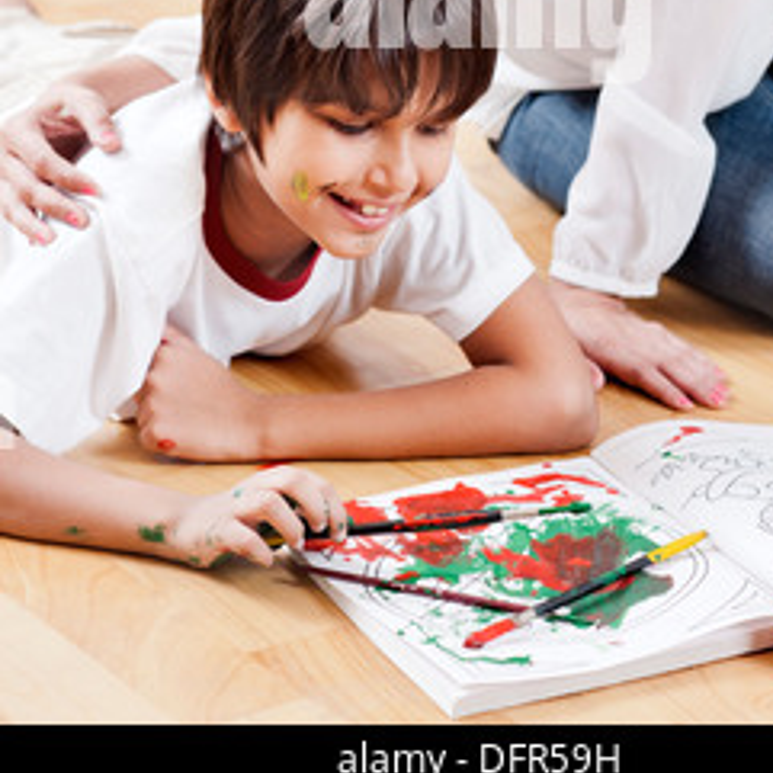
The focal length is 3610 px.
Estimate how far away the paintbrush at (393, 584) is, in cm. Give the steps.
Edges: (293, 567), (525, 611)
Physical size across the line of sight ≈ 12.7 cm
Size in the image = sqrt((525 - 293)^2 + (611 - 567)^2) = 236 px
Depth = focal length * physical size / size in the image = 3610 * 12.7 / 236 = 194.3 cm
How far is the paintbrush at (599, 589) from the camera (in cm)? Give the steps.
Edges: (466, 647), (706, 535)
Physical size across the line of sight ≈ 14.2 cm
Size in the image = sqrt((706 - 466)^2 + (647 - 535)^2) = 265 px
Depth = focal length * physical size / size in the image = 3610 * 14.2 / 265 = 193.4 cm
